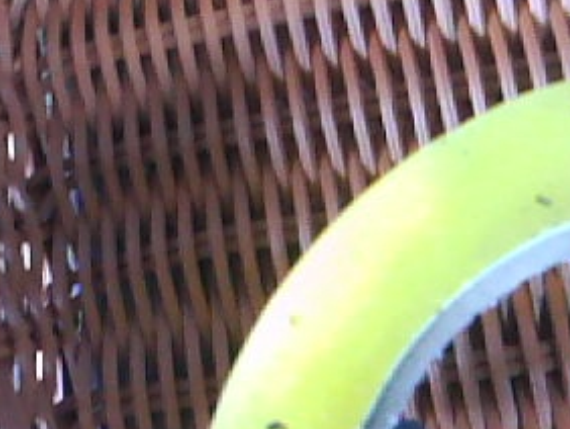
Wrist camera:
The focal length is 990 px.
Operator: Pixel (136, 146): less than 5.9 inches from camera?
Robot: No
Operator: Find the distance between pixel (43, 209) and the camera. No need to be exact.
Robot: 8 inches
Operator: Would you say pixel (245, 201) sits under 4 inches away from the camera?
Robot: No
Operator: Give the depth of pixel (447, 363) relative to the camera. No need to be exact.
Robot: 7 inches
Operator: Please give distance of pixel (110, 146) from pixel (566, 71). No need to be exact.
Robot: 3 inches
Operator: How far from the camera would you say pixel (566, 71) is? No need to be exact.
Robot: 7 inches
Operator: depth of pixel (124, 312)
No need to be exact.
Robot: 7 inches
